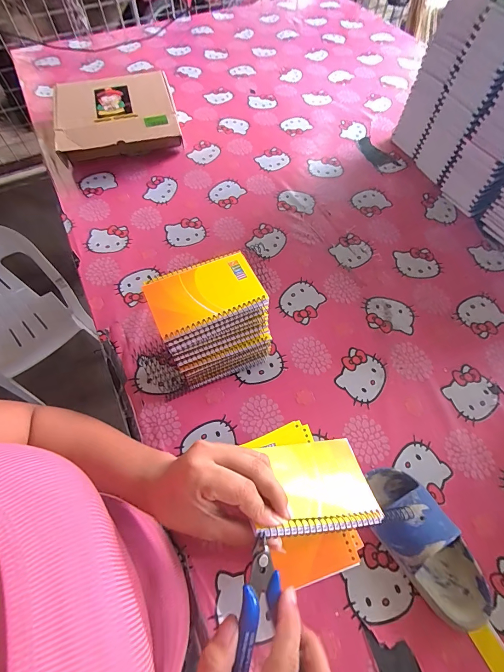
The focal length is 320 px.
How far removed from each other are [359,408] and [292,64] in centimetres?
106.3

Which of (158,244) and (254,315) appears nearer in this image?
(254,315)

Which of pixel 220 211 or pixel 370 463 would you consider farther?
pixel 220 211

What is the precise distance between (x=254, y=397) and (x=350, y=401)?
0.146m

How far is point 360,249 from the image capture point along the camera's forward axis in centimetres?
62.8

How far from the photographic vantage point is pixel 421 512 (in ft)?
1.213

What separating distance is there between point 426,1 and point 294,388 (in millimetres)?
2063

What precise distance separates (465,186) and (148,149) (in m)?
0.697

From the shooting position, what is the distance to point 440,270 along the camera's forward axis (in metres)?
0.607

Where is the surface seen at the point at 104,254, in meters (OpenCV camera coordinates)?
(-0.287, -0.159, 0.615)

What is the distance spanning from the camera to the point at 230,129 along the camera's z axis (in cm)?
81.9

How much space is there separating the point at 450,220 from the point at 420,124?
0.233 metres

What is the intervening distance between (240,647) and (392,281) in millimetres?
560

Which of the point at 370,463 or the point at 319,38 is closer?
the point at 370,463

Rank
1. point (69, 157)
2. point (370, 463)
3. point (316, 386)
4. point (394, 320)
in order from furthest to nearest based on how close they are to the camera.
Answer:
point (69, 157)
point (394, 320)
point (316, 386)
point (370, 463)

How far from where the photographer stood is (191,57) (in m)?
1.005

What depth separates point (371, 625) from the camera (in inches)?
14.07

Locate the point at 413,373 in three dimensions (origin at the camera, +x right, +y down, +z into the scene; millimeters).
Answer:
(256, 60, 502)

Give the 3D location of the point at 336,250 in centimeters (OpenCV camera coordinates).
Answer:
(16.8, -16.9, 62.8)

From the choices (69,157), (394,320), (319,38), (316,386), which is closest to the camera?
(316,386)

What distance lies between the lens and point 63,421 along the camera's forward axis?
340 millimetres

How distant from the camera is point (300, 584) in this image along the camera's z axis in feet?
0.910

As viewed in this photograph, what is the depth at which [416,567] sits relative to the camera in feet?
1.129
